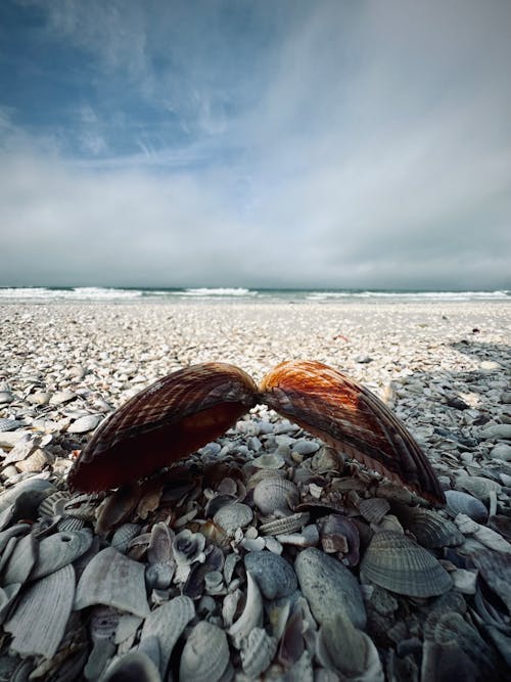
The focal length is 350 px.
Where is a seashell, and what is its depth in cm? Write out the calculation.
Position in the image: (163, 425)
Edges: (68, 481), (246, 374)
Size in the image = √((246 - 68)² + (481 - 374)²) = 208 px
True size ≈ 8.0 cm
Distance = focal length · true size / size in the image = 350 · 8.0 / 208 = 13.5 cm
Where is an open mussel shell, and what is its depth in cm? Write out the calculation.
Position in the image: (350, 422)
Edges: (274, 369), (444, 498)
Size in the image = √((444 - 274)² + (498 - 369)²) = 213 px
True size ≈ 7.7 cm
Distance = focal length · true size / size in the image = 350 · 7.7 / 213 = 12.7 cm
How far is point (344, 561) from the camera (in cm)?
11.3
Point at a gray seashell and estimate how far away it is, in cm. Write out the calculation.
Position in the image: (404, 566)
Edges: (366, 550), (450, 587)
Size in the image = √((450 - 366)² + (587 - 550)²) = 92 px
True size ≈ 2.8 cm
Distance = focal length · true size / size in the image = 350 · 2.8 / 92 = 10.7 cm
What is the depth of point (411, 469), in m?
0.12
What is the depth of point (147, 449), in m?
0.15
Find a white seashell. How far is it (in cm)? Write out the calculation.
Position in the image: (168, 626)
Edges: (161, 676), (180, 596)
Size in the image = √((180 - 161)² + (676 - 596)²) = 82 px
True size ≈ 2.3 cm
Distance = focal length · true size / size in the image = 350 · 2.3 / 82 = 9.8 cm
